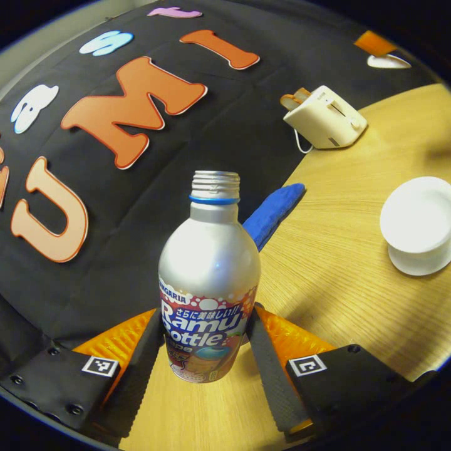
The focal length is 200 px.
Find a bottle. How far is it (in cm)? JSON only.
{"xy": [210, 268], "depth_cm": 8.9}
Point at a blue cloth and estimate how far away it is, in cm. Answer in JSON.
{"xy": [263, 223], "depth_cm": 42.8}
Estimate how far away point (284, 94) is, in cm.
43.8
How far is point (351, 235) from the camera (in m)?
0.208
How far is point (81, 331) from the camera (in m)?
0.509
